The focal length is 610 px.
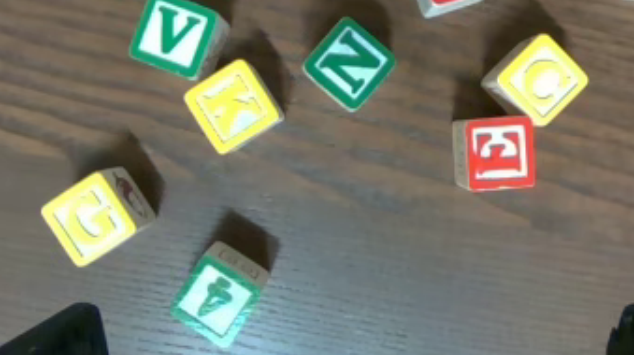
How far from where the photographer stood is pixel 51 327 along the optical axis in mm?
88

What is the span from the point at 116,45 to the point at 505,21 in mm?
183

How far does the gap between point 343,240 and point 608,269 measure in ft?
0.421

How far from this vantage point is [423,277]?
11.42 inches

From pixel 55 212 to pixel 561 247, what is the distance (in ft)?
0.748

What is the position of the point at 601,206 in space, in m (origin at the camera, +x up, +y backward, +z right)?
(-0.014, -0.285, 0.136)

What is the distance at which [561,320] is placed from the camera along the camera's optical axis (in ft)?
0.952

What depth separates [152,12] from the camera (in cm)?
25.3

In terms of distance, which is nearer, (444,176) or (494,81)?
(494,81)

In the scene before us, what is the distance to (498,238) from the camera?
287 millimetres

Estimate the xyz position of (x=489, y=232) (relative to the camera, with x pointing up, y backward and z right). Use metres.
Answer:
(-0.026, -0.287, 0.082)

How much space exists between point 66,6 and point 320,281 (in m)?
0.175

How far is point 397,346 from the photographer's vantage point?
29.3cm

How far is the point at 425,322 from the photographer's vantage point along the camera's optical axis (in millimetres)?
292

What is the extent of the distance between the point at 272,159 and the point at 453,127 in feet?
0.282

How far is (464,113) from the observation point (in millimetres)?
283

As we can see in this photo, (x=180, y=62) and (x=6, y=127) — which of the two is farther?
(x=6, y=127)

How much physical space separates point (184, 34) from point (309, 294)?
132 mm

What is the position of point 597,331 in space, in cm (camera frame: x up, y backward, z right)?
(-7.4, -29.0, 13.5)

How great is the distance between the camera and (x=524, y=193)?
0.936 feet

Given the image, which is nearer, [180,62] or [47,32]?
[180,62]
